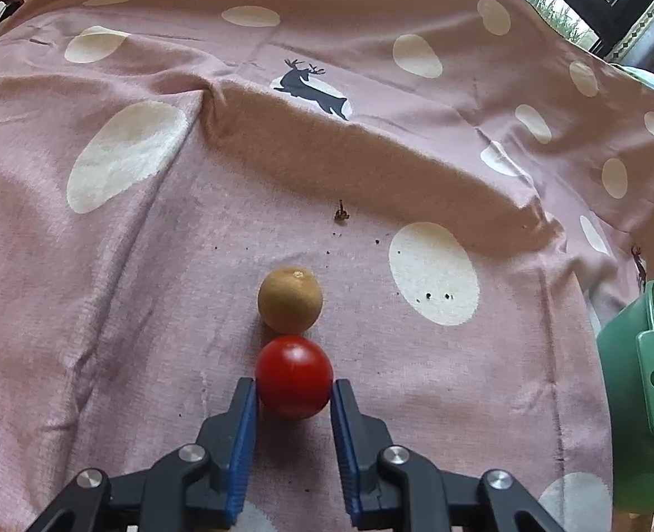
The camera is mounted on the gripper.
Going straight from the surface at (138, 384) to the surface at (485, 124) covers 415 millimetres.
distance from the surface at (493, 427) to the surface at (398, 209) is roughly 141 millimetres
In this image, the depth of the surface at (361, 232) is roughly 194 millimetres.
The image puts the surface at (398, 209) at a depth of 211 millimetres.
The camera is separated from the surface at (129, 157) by 134 millimetres.
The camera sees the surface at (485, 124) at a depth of 352 millimetres.
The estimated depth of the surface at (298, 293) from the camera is 132 millimetres.
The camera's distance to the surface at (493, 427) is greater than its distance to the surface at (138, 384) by 49 millimetres.
